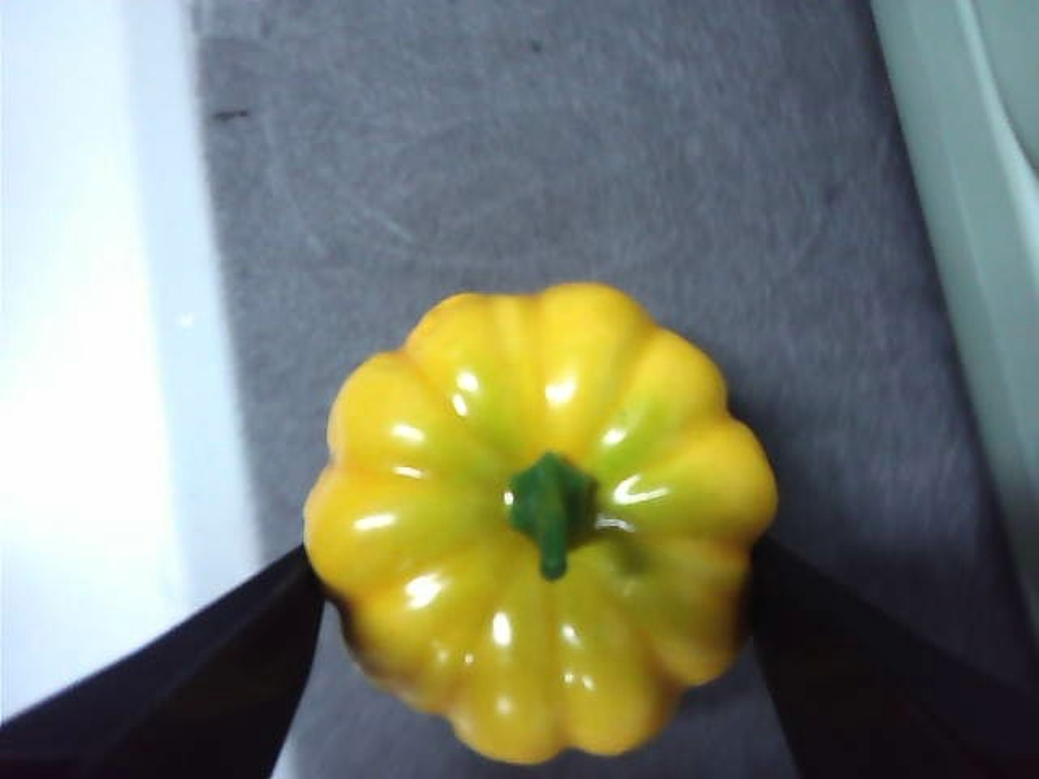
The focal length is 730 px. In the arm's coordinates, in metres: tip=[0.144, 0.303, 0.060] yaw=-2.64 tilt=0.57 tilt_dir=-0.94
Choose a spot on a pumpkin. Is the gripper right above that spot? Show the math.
Pumpkin: at (539, 516)
Going straight down, the gripper lands at: (538, 563)
Gap right in the image ≈ 0.002 m
Gap up in the image ≈ 0.008 m
Image right, in the arm's axes = (cos(yaw), sin(yaw)) = (cos(-2.64), sin(-2.64)) = (-0.877, -0.481)
Image up, in the arm's axes = (-sin(yaw), cos(yaw)) = (0.481, -0.877)
Move = gap right * image right + gap up * image up = 0.002 * (-0.877, -0.481) + 0.008 * (0.481, -0.877) = (0.002, -0.008) m
New position = tip + move = (0.144, 0.303) + (0.002, -0.008) = (0.146, 0.295) m
Distance to move = sqrt(0.002^2 + (-0.008)^2) = 0.008 m
Lined up (within 0.02 m)? 0.008 < 0.02, so yes
